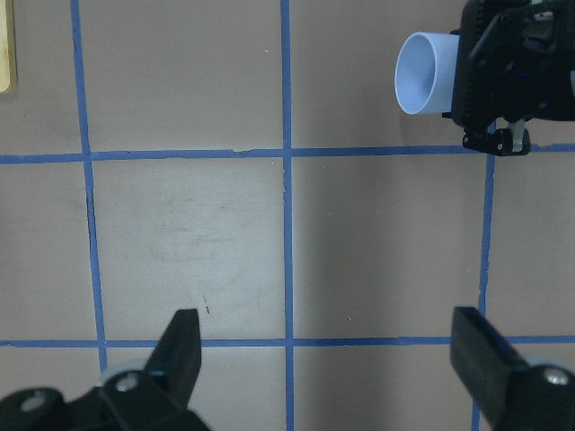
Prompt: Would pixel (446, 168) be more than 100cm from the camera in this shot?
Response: No.

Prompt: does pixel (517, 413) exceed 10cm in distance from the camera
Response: No.

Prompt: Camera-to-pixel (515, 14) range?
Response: Approximately 27.0cm.

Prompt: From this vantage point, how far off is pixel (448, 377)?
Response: Approximately 53.8cm.

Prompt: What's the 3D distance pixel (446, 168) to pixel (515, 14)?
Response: Approximately 24.1cm.

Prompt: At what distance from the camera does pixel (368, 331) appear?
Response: Approximately 53.0cm.

